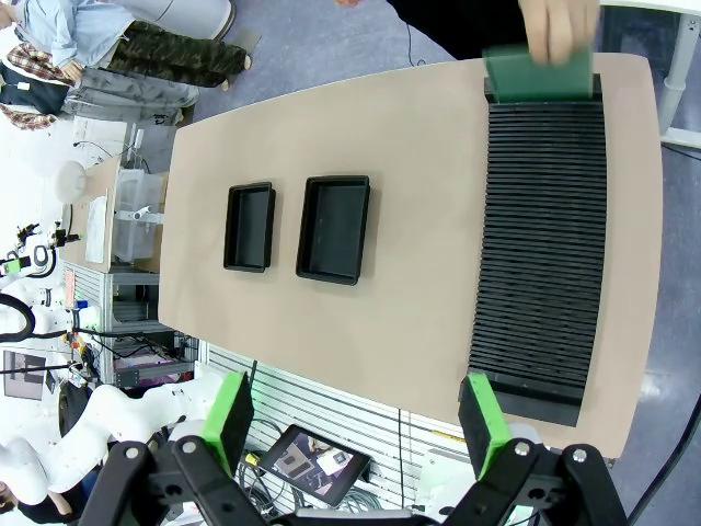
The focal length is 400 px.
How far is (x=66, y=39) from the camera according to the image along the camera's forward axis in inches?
50.06

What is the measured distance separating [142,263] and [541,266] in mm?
2276

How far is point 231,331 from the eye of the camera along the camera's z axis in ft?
2.937

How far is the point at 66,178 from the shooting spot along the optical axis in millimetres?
1754

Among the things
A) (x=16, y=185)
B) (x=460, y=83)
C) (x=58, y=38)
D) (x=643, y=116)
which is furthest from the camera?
(x=16, y=185)

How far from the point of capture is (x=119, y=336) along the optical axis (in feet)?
5.946

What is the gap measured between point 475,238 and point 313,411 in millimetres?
600

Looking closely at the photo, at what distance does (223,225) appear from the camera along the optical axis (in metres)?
0.916

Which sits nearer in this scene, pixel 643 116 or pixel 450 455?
pixel 643 116

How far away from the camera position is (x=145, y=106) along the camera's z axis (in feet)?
7.742

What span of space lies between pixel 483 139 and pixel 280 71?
1.865 metres

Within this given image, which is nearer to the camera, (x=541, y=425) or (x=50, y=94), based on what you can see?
(x=541, y=425)

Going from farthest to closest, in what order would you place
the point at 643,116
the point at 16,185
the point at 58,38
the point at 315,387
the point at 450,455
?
the point at 16,185 > the point at 58,38 > the point at 315,387 > the point at 450,455 > the point at 643,116

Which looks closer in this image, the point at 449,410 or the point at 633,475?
the point at 449,410

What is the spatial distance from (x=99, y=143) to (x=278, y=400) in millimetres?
3265

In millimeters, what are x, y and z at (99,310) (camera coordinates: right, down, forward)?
(-1323, 192, 1773)

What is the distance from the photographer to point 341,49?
180.1 cm

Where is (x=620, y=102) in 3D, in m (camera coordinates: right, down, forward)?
(0.395, -0.250, 0.436)

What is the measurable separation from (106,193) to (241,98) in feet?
3.400

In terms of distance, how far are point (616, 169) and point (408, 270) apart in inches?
14.40

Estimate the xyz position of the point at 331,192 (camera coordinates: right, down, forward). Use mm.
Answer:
(-35, -155, 730)

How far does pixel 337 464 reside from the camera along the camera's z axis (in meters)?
0.825

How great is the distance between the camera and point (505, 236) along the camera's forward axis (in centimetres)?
53.0
